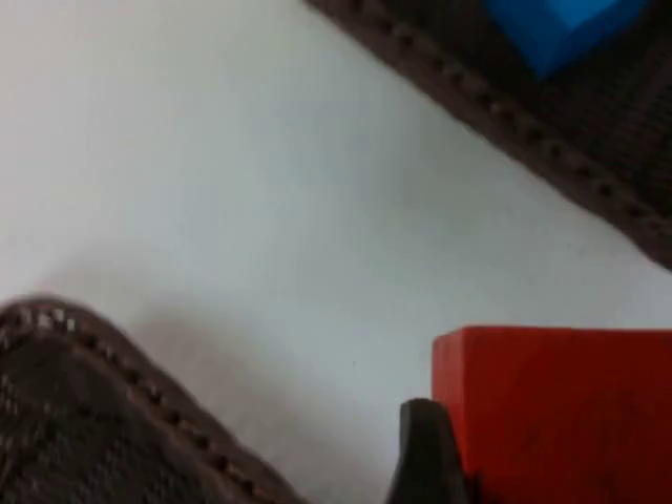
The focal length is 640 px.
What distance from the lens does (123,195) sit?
309mm

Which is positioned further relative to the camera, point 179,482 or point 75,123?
point 75,123

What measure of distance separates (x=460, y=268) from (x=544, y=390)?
20.5cm

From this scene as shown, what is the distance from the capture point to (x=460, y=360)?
0.10m

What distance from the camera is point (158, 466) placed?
274 millimetres

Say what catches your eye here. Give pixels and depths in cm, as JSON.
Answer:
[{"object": "red cube", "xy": [557, 410], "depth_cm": 9.4}]

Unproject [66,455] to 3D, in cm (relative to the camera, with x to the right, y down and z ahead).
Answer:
(-11.5, 7.9, 27.6)

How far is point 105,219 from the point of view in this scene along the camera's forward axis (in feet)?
1.01

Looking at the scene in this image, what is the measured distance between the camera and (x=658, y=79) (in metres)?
0.30

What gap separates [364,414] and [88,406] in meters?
0.12

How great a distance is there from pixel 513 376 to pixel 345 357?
0.20 metres

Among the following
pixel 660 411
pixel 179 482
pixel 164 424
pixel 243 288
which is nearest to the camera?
pixel 660 411

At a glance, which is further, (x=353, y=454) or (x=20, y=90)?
(x=20, y=90)

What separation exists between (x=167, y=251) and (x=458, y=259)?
0.449 feet

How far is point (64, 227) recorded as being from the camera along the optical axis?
0.31m

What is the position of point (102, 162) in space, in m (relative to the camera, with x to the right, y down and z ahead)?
(-0.113, -0.053, 0.313)

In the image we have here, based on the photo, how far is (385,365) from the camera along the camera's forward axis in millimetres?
291

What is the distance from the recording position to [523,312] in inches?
11.55
